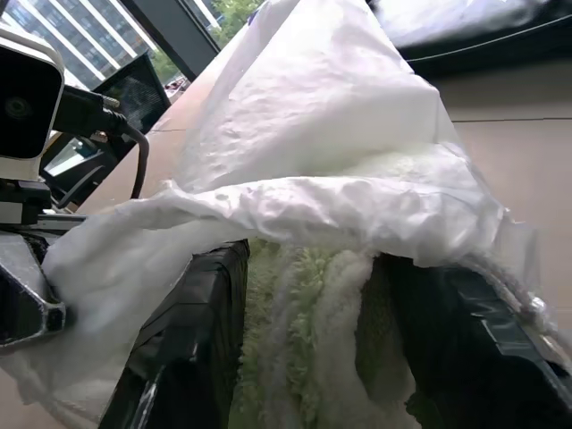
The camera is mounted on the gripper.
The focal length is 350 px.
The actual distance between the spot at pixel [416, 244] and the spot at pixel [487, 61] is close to 22.8 centimetres.
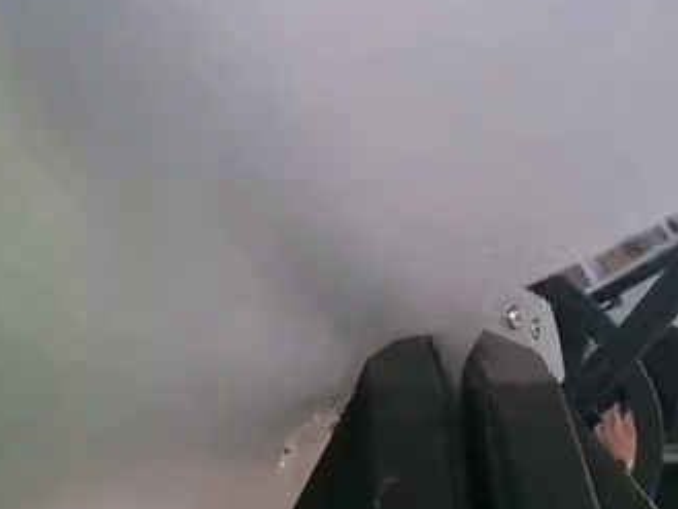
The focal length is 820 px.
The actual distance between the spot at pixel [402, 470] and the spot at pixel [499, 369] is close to 1.7 centimetres.
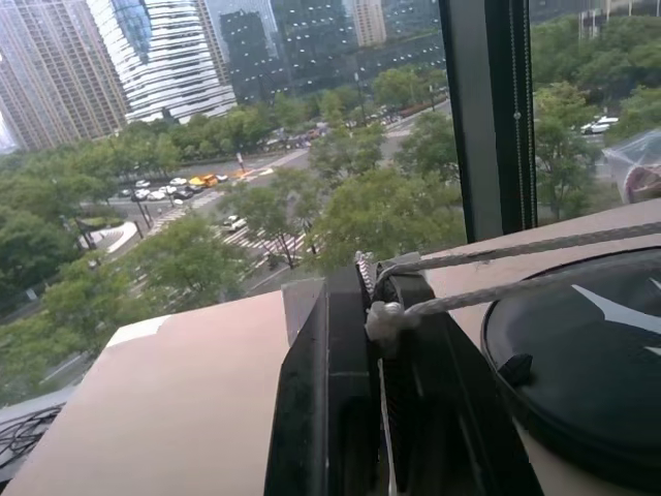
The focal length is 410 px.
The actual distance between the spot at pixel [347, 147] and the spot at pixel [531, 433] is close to 85.1 centimetres.
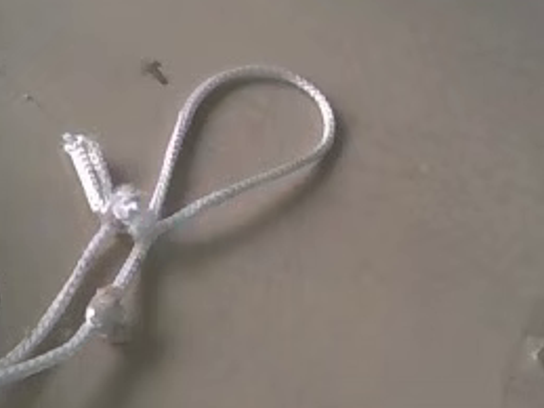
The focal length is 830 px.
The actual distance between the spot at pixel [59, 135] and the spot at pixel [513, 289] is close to 10.9 centimetres.
